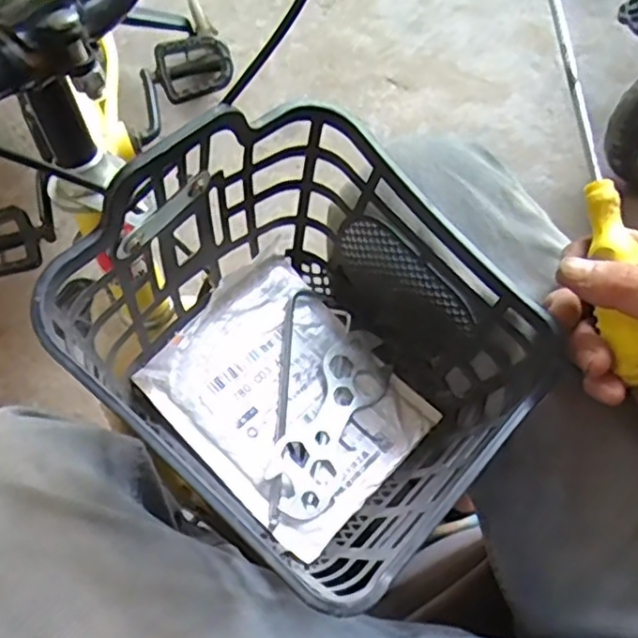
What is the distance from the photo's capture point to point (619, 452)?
1.178 ft

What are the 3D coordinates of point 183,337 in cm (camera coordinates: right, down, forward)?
(-7.9, 1.1, 38.6)

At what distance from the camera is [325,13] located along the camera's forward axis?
1.10m

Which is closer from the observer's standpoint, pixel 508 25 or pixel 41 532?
pixel 41 532

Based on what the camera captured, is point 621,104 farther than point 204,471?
Yes

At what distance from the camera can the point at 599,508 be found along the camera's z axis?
1.185ft

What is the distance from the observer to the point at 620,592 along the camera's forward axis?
0.35m

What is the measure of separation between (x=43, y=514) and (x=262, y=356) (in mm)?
154

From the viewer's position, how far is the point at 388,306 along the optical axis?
1.374ft

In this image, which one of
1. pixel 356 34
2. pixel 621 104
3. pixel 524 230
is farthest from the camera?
pixel 356 34

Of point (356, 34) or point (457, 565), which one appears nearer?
point (457, 565)

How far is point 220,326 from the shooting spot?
1.376 feet

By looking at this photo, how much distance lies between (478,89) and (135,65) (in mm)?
528

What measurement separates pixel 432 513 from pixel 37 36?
26.9 centimetres

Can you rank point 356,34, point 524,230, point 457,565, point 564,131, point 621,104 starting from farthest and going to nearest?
point 356,34
point 564,131
point 621,104
point 457,565
point 524,230

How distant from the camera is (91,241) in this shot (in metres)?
0.30

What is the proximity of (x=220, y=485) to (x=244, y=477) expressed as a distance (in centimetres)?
1.5

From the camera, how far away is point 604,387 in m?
0.33

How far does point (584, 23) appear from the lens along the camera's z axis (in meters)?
1.15

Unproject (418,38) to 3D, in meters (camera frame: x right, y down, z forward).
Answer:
(0.160, -0.448, 1.061)

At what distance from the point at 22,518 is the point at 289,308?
19.9 cm

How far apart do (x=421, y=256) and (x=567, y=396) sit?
11.0cm

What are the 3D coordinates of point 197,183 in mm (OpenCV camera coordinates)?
(-63, -70, 342)
